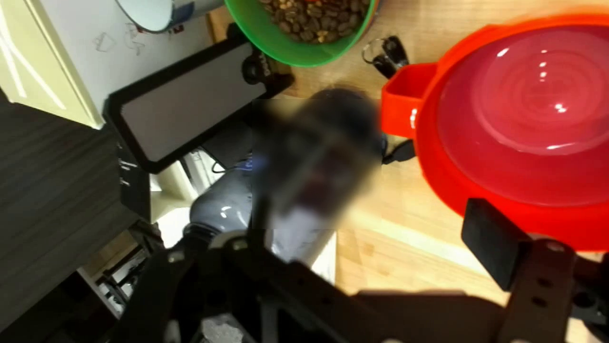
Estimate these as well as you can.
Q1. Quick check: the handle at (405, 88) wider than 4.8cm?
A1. No.

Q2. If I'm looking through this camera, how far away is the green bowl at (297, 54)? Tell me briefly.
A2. The camera sees the green bowl at (297, 54) at a depth of 26.3cm.

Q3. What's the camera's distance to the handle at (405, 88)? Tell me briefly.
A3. The handle at (405, 88) has a depth from the camera of 23.7cm.

